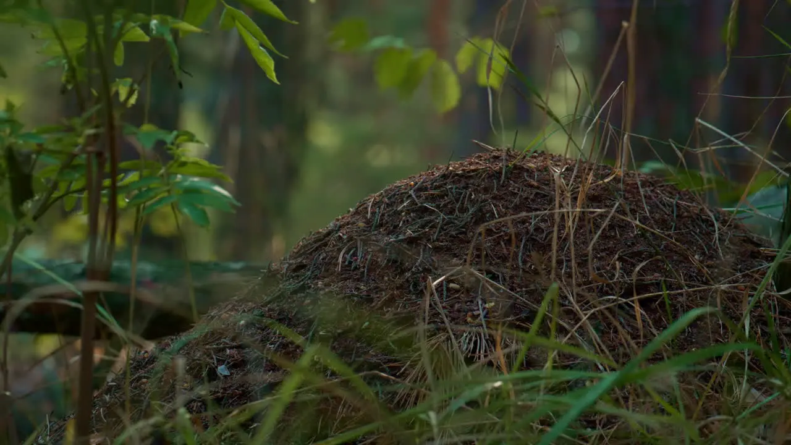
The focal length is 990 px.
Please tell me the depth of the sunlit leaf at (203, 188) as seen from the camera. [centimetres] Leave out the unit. 112.5
